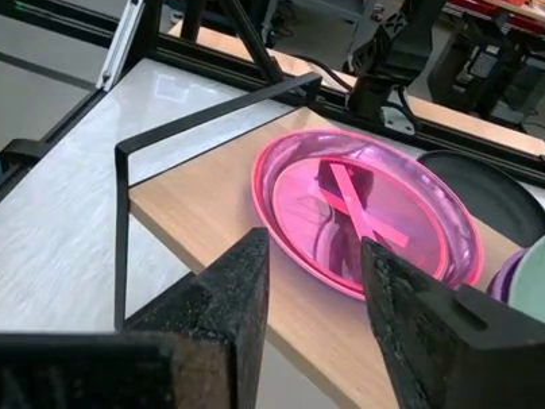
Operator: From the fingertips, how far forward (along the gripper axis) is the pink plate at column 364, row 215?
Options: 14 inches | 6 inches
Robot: 6 inches
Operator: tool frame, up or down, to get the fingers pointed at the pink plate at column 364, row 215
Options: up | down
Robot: down
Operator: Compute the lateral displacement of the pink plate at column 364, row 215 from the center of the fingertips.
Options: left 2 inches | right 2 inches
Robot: right 2 inches
